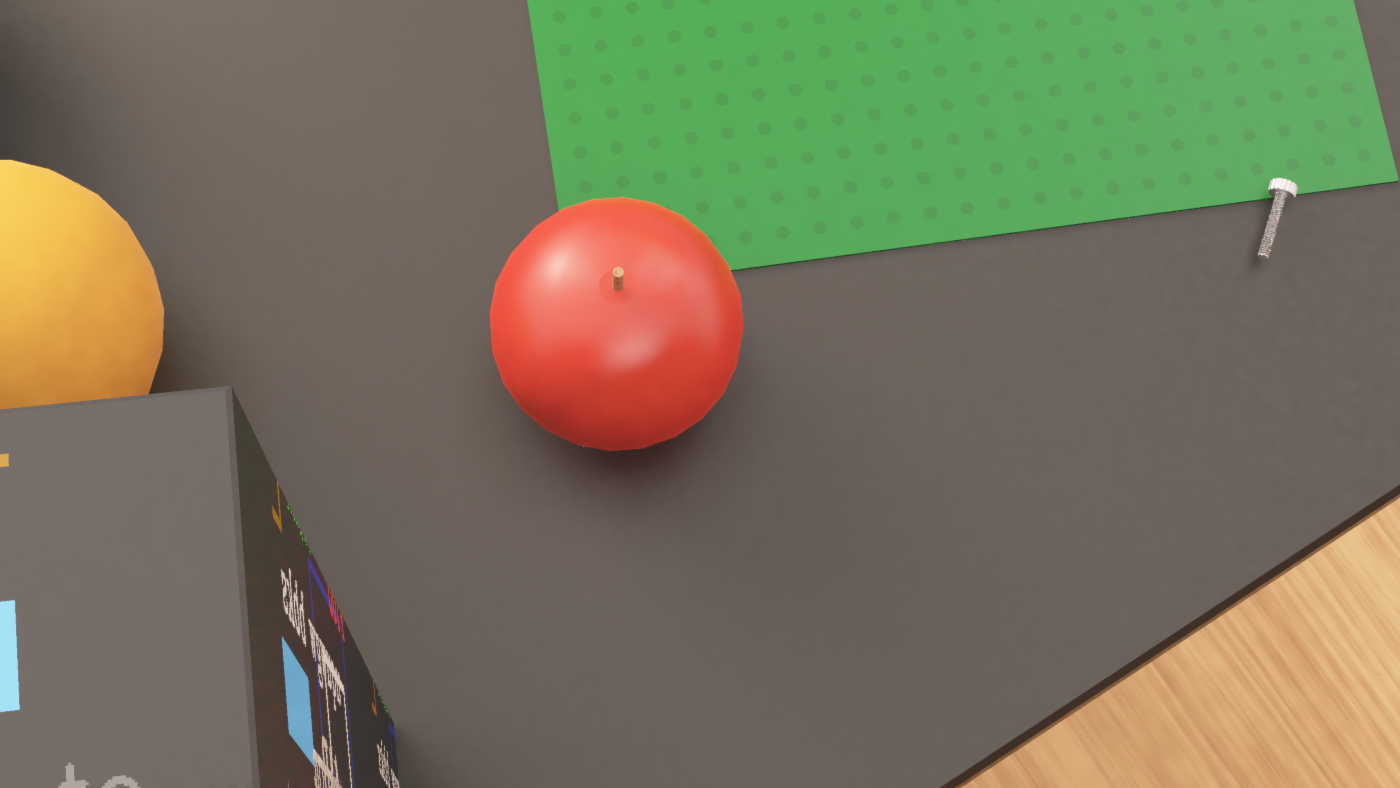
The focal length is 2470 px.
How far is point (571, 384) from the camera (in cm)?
57.6
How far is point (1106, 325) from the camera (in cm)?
63.7
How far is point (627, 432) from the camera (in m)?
0.585
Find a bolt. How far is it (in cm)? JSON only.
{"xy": [1280, 195], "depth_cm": 64.3}
